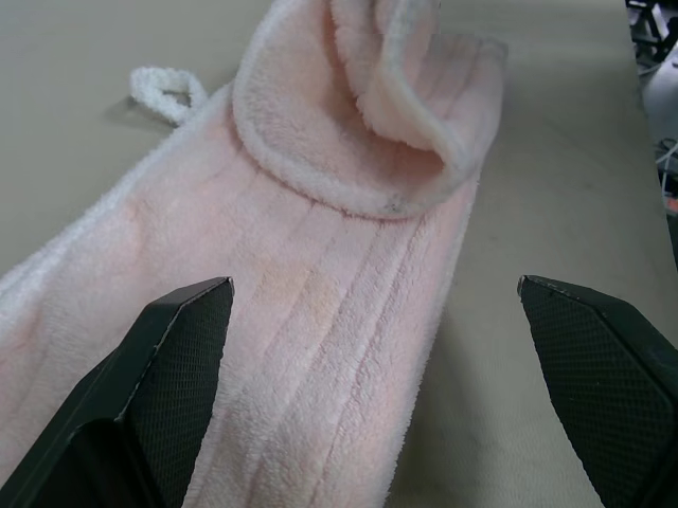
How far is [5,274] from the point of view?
0.114 m

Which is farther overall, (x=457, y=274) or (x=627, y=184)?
(x=627, y=184)

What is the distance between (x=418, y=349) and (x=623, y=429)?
5.5cm

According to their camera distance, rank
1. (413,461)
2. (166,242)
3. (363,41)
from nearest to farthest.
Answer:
(413,461)
(166,242)
(363,41)

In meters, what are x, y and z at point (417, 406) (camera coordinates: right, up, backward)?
(0.020, -0.038, -0.105)

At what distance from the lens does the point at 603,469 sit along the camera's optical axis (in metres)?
0.070

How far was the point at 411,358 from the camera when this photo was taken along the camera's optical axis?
0.370 ft

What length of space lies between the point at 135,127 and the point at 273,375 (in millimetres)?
131

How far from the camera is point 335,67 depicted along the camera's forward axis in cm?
16.8

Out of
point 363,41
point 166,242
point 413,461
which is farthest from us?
point 363,41

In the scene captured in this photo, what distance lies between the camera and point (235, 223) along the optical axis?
0.131m

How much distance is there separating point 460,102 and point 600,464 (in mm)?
143

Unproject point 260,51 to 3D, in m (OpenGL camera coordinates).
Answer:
(-0.031, 0.080, -0.163)

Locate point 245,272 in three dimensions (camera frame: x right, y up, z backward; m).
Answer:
(-0.027, -0.005, -0.119)

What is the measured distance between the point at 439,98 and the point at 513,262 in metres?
0.077

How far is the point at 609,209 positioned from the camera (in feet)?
0.528

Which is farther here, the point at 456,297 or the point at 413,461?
the point at 456,297

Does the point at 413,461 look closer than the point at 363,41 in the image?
Yes

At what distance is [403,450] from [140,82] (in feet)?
0.613

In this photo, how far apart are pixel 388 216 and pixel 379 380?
5.4 centimetres

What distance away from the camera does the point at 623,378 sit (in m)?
0.065

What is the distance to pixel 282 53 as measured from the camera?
0.536ft

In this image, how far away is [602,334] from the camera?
71 millimetres
